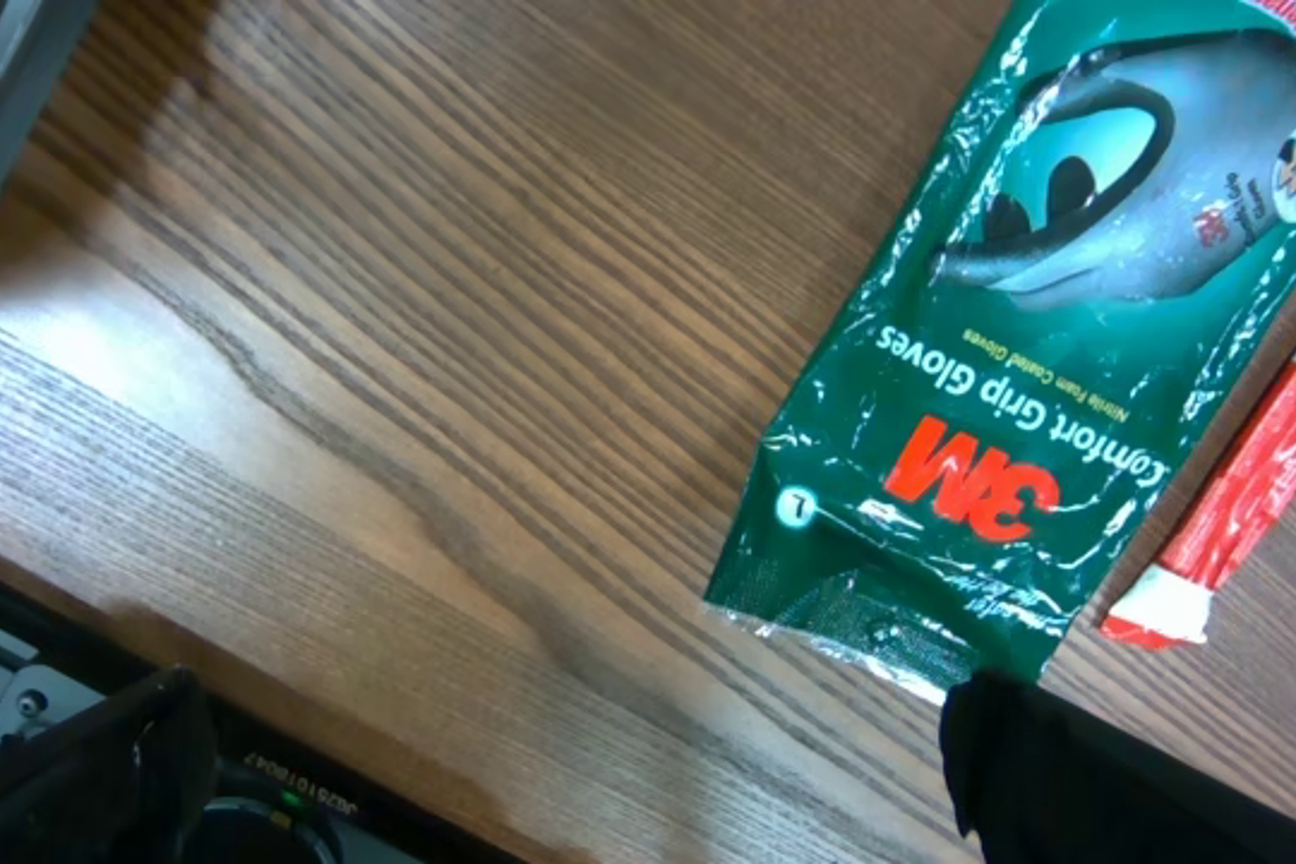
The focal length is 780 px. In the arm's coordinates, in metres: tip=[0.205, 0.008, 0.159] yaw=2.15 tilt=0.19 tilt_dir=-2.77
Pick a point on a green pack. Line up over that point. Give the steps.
Green pack: pixel (1129, 205)
Going straight down, the gripper lands at: (566, 394)
Offset right in the image ≈ 0.171 m
Offset up in the image ≈ 0.065 m
Image right, in the arm's axes = (cos(yaw), sin(yaw)) = (cos(2.15), sin(2.15)) = (-0.547, 0.837)
Image up, in the arm's axes = (-sin(yaw), cos(yaw)) = (-0.837, -0.547)
Move = offset right * image right + offset up * image up = 0.171 * (-0.547, 0.837) + 0.065 * (-0.837, -0.547) = (-0.148, 0.108) m
Target = tip + move = (0.205, 0.008) + (-0.148, 0.108) = (0.057, 0.116) m
Distance to move = sqrt((-0.148)^2 + 0.108^2) = 0.183 m
Lined up before the move (within 0.02 m)? 0.183 >= 0.02, so no
